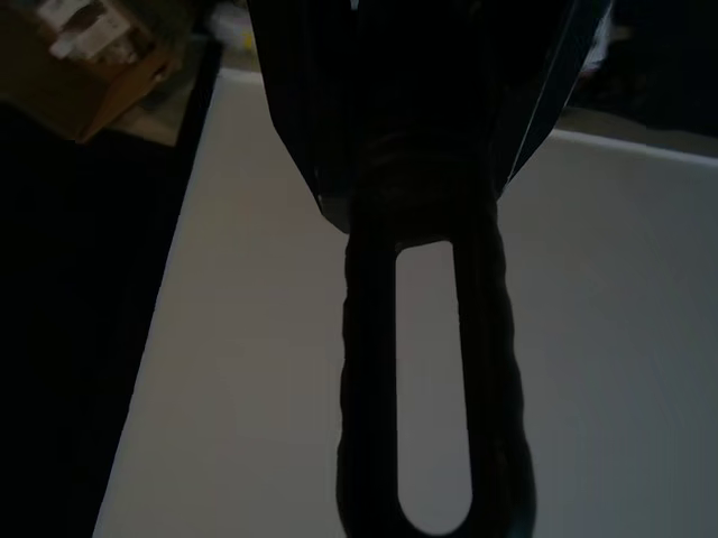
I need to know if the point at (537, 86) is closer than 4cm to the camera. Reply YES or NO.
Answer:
NO
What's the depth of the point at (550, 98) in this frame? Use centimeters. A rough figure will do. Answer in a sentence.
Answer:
From the lens, the point at (550, 98) is about 7cm away.
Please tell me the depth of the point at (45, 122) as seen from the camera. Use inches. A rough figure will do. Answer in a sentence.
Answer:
The z-distance from the camera to the point at (45, 122) is 19in.
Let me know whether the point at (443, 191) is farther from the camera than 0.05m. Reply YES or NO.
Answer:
YES
